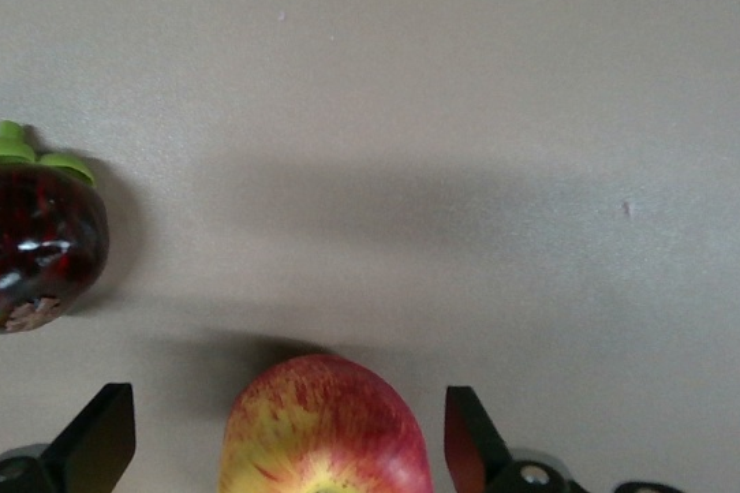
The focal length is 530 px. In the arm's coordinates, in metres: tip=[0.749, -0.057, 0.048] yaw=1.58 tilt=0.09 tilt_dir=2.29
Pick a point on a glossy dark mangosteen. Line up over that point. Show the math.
Glossy dark mangosteen: at (0, 243)
Where the gripper would land: (289, 414)
Offset right in the picture ≈ -0.082 m
Offset up in the picture ≈ 0.056 m
Picture right, in the arm's axes = (cos(yaw), sin(yaw)) = (cos(1.58), sin(1.58)) = (-0.009, 1.000)
Picture up, in the arm's axes = (-sin(yaw), cos(yaw)) = (-1.000, -0.009)
Move = offset right × picture right + offset up × picture up = -0.082 × (-0.009, 1.000) + 0.056 × (-1.000, -0.009) = (-0.055, -0.083) m
New position = tip + move = (0.749, -0.057) + (-0.055, -0.083) = (0.694, -0.140) m
Distance to move = √((-0.055)² + (-0.083)²) = 0.100 m
Already lined up (within 0.02 m)? 0.100 ≥ 0.02, so no
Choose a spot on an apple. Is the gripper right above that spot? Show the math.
Apple: at (325, 448)
Where the gripper would land: (289, 414)
Offset right in the picture ≈ 0.010 m
Offset up in the picture ≈ -0.005 m
Picture right, in the arm's axes = (cos(yaw), sin(yaw)) = (cos(1.58), sin(1.58)) = (-0.009, 1.000)
Picture up, in the arm's axes = (-sin(yaw), cos(yaw)) = (-1.000, -0.009)
Move = offset right × picture right + offset up × picture up = 0.010 × (-0.009, 1.000) + (-0.005) × (-1.000, -0.009) = (0.005, 0.010) m
New position = tip + move = (0.749, -0.057) + (0.005, 0.010) = (0.754, -0.047) m
Distance to move = √(0.005² + 0.010²) = 0.011 m
Lined up (within 0.02 m)? 0.011 < 0.02, so yes
